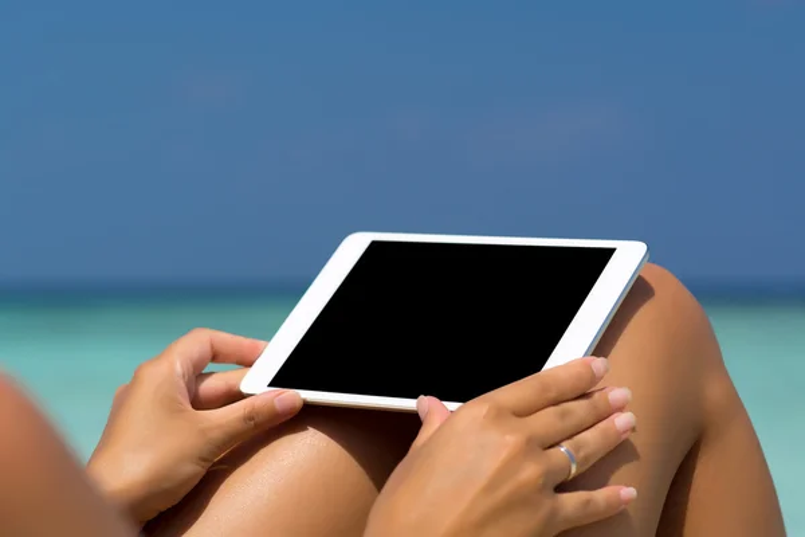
### What is the distance between the camera and the tablet computer near [442, 317]? Answer in mm.
848 mm

